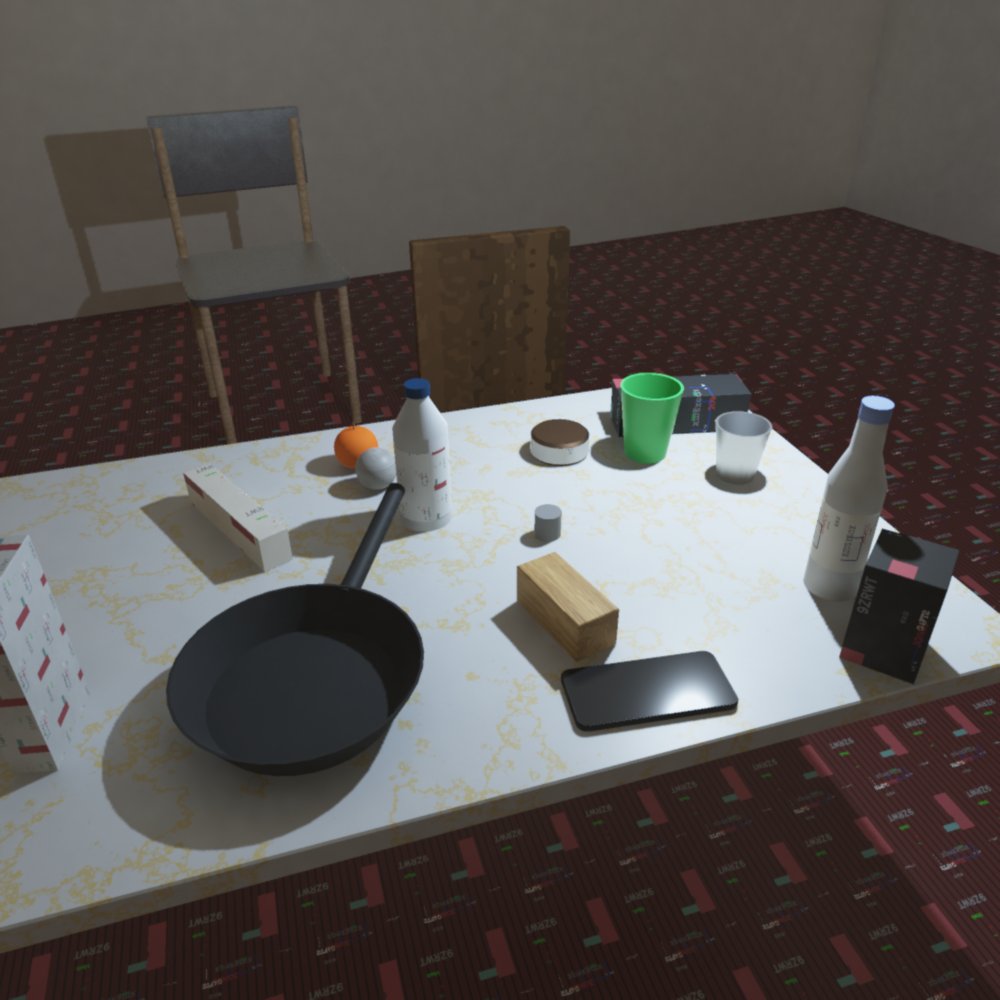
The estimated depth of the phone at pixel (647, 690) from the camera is eighty-one centimetres.
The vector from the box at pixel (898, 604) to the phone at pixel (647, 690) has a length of twenty-five centimetres.
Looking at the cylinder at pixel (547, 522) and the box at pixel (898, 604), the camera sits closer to the box.
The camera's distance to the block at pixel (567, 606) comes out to eighty-five centimetres.
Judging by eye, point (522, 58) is three hundred sixty centimetres from the camera.
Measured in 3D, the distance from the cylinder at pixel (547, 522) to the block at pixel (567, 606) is eighteen centimetres.
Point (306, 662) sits eighty-six centimetres from the camera.
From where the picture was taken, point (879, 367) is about two hundred ninety centimetres away.
